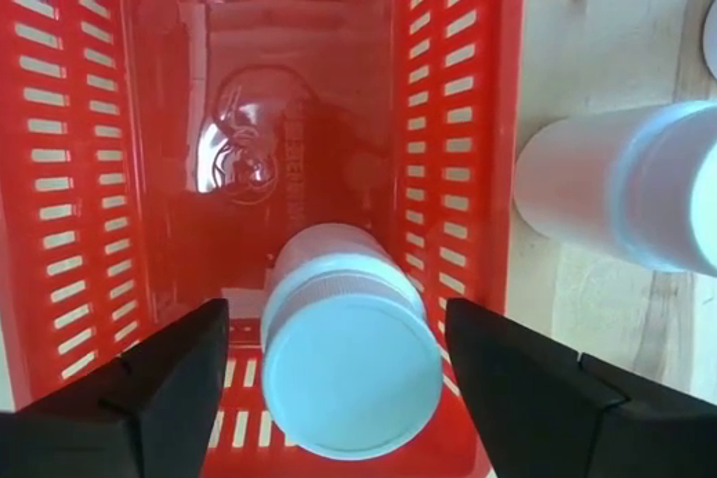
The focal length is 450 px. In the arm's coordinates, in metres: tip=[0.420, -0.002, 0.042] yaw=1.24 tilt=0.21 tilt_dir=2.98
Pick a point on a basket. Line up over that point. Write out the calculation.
Basket: at (47, 207)
Where the gripper would land: (348, 321)
Offset right in the image ≈ -0.075 m
Offset up in the image ≈ 0.027 m
Image right, in the arm's axes = (cos(yaw), sin(yaw)) = (cos(1.24), sin(1.24)) = (0.325, 0.946)
Image up, in the arm's axes = (-sin(yaw), cos(yaw)) = (-0.946, 0.325)
Move = offset right × image right + offset up × image up = -0.075 × (0.325, 0.946) + 0.027 × (-0.946, 0.325) = (-0.050, -0.062) m
New position = tip + move = (0.420, -0.002) + (-0.050, -0.062) = (0.370, -0.064) m
Length of the move = √((-0.050)² + (-0.062)²) = 0.080 m
Lined up before the move (within 0.02 m)? 0.080 ≥ 0.02, so no
